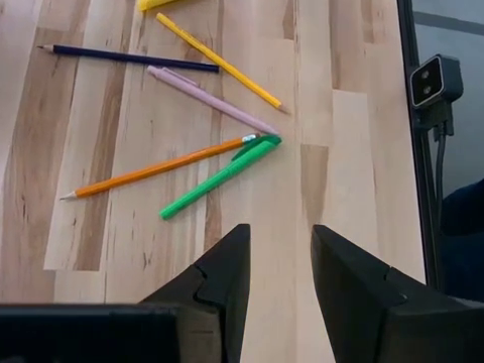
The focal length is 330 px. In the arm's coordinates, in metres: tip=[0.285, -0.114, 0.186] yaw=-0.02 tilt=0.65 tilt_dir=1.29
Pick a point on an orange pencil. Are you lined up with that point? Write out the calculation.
Orange pencil: at (100, 187)
Where the gripper would land if lowered vertically: (226, 264)
Error right in the image: about -0.117 m
Error up in the image: about 0.068 m
Image right, in the arm's axes = (cos(yaw), sin(yaw)) = (cos(-0.02), sin(-0.02)) = (1.000, -0.020)
Image up, in the arm's axes = (-sin(yaw), cos(yaw)) = (0.020, 1.000)
Move = error right * image right + error up * image up = -0.117 * (1.000, -0.020) + 0.068 * (0.020, 1.000) = (-0.116, 0.070) m
New position = tip + move = (0.285, -0.114) + (-0.116, 0.070) = (0.169, -0.044) m
Distance to move = sqrt((-0.116)^2 + 0.070^2) = 0.135 m
Lined up (within 0.02 m)? 0.135 >= 0.02, so no
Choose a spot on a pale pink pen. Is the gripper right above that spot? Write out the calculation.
Pale pink pen: at (165, 75)
Where the gripper would land if lowered vertically: (226, 264)
Error right in the image: about -0.068 m
Error up in the image: about 0.187 m
Image right, in the arm's axes = (cos(yaw), sin(yaw)) = (cos(-0.02), sin(-0.02)) = (1.000, -0.020)
Image up, in the arm's axes = (-sin(yaw), cos(yaw)) = (0.020, 1.000)
Move = error right * image right + error up * image up = -0.068 * (1.000, -0.020) + 0.187 * (0.020, 1.000) = (-0.064, 0.188) m
New position = tip + move = (0.285, -0.114) + (-0.064, 0.188) = (0.221, 0.074) m
Distance to move = sqrt((-0.064)^2 + 0.188^2) = 0.199 m
Lined up (within 0.02 m)? 0.199 >= 0.02, so no
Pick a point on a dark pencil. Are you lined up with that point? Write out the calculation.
Dark pencil: at (59, 49)
Where the gripper would land if lowered vertically: (226, 264)
Error right in the image: about -0.170 m
Error up in the image: about 0.203 m
Image right, in the arm's axes = (cos(yaw), sin(yaw)) = (cos(-0.02), sin(-0.02)) = (1.000, -0.020)
Image up, in the arm's axes = (-sin(yaw), cos(yaw)) = (0.020, 1.000)
Move = error right * image right + error up * image up = -0.170 * (1.000, -0.020) + 0.203 * (0.020, 1.000) = (-0.166, 0.206) m
New position = tip + move = (0.285, -0.114) + (-0.166, 0.206) = (0.119, 0.092) m
Distance to move = sqrt((-0.166)^2 + 0.206^2) = 0.265 m
Lined up (within 0.02 m)? 0.265 >= 0.02, so no
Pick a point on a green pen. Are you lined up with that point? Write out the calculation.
Green pen: at (257, 149)
Where the gripper would land if lowered vertically: (226, 264)
Error right in the image: about 0.027 m
Error up in the image: about 0.111 m
Image right, in the arm's axes = (cos(yaw), sin(yaw)) = (cos(-0.02), sin(-0.02)) = (1.000, -0.020)
Image up, in the arm's axes = (-sin(yaw), cos(yaw)) = (0.020, 1.000)
Move = error right * image right + error up * image up = 0.027 * (1.000, -0.020) + 0.111 * (0.020, 1.000) = (0.029, 0.110) m
New position = tip + move = (0.285, -0.114) + (0.029, 0.110) = (0.314, -0.004) m
Distance to move = sqrt(0.029^2 + 0.110^2) = 0.114 m
Lined up (within 0.02 m)? 0.114 >= 0.02, so no
